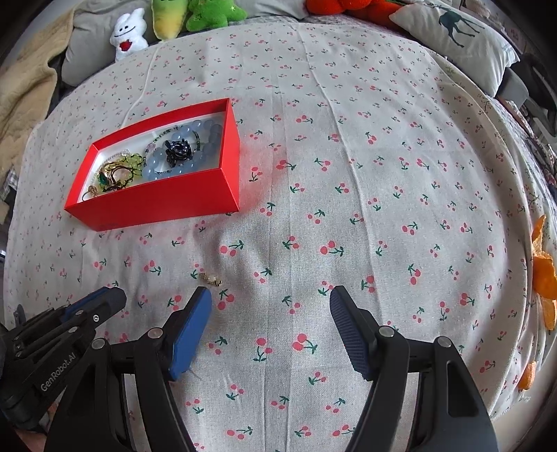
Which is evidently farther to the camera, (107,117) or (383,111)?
(107,117)

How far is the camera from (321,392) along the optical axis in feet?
0.387

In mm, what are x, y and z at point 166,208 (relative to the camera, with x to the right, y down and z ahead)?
(-90, -23, 166)

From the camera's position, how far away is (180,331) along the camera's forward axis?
7.6 centimetres

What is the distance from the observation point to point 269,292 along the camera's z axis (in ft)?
0.504

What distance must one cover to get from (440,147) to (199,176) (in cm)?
28.1

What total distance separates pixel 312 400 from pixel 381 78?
1.413 ft

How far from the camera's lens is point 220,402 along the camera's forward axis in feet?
0.388

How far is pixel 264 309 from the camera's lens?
0.483 feet

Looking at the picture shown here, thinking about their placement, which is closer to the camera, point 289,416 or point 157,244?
point 289,416

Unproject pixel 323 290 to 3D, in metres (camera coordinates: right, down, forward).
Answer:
(0.038, 0.041, 0.153)

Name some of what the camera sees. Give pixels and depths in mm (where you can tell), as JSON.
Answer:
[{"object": "deer-print pillow", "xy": [456, 38]}, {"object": "earring", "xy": [210, 279], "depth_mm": 163}, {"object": "beige blanket", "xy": [21, 90]}]

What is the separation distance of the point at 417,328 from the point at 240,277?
15.2 centimetres

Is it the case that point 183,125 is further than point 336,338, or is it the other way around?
point 183,125

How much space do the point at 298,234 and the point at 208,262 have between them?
0.077m

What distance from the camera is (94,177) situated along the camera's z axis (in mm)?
174

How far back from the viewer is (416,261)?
0.507ft

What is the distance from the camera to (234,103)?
230 mm
